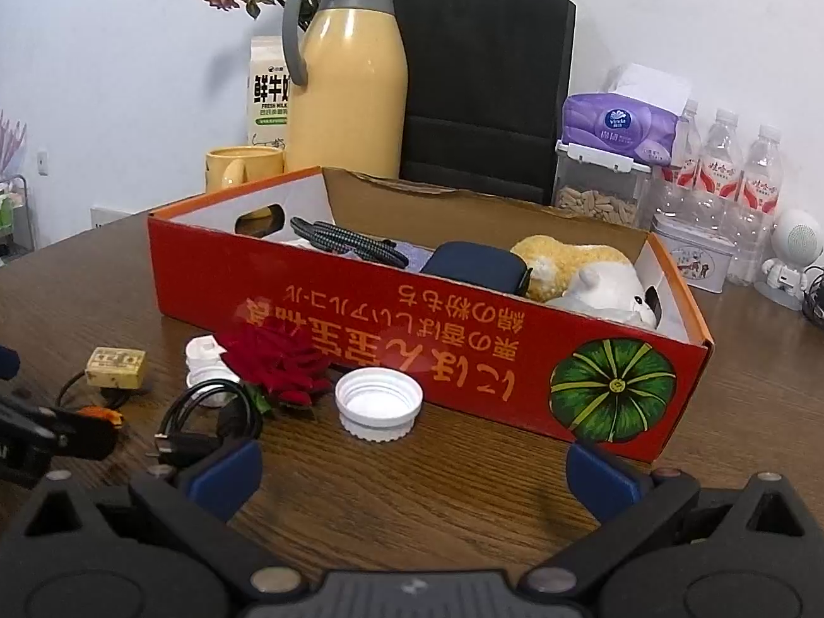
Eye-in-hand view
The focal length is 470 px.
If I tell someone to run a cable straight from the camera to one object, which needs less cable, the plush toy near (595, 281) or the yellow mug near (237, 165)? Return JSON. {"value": "the plush toy"}
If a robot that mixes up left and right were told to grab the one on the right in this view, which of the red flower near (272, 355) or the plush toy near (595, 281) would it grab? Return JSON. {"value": "the red flower"}
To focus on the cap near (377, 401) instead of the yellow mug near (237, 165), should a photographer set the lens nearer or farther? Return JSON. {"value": "nearer"}
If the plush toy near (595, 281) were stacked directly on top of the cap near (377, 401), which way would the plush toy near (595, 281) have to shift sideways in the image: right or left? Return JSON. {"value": "left"}
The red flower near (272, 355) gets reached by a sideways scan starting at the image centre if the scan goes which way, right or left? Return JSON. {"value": "left"}
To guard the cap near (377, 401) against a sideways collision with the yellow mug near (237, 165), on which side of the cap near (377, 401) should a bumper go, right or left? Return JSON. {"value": "left"}
